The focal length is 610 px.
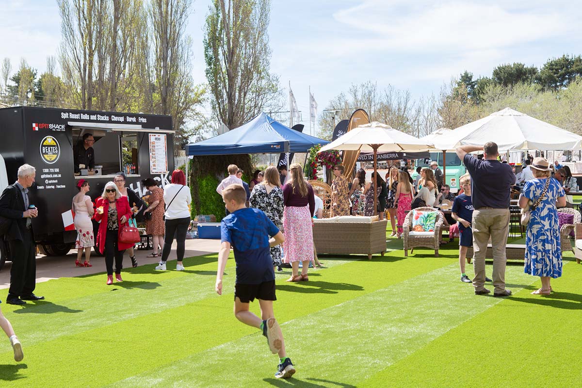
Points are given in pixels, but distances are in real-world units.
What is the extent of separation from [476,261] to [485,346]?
2.38 m

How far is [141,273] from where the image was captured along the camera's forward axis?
1055 centimetres

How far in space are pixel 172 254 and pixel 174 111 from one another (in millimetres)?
18342

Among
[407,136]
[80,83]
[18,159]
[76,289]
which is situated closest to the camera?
[76,289]

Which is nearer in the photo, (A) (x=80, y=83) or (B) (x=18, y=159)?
(B) (x=18, y=159)

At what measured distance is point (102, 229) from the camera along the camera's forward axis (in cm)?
941

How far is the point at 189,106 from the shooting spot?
123 ft

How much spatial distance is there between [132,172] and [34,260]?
5924 millimetres

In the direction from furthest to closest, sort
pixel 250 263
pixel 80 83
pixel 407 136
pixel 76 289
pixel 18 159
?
pixel 80 83, pixel 407 136, pixel 18 159, pixel 76 289, pixel 250 263

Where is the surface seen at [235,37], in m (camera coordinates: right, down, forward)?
(-2.65, -7.56, 29.19)

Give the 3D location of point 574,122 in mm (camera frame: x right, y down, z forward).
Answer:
(21925, -5495, 46875)

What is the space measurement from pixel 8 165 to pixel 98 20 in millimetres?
16510

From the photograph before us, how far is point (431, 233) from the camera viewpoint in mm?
11906

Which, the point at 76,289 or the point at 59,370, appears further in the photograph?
the point at 76,289

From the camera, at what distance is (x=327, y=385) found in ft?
14.8

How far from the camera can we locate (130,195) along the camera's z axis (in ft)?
36.5

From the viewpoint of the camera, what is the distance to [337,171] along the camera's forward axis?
13844mm

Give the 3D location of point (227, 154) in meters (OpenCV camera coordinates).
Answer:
(-1.85, -1.13, 17.61)

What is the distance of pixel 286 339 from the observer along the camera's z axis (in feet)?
19.4

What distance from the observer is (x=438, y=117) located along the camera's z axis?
47.7 m

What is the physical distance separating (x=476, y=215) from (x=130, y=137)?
9625 mm

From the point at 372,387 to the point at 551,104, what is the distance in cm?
4972

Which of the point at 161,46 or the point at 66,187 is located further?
the point at 161,46
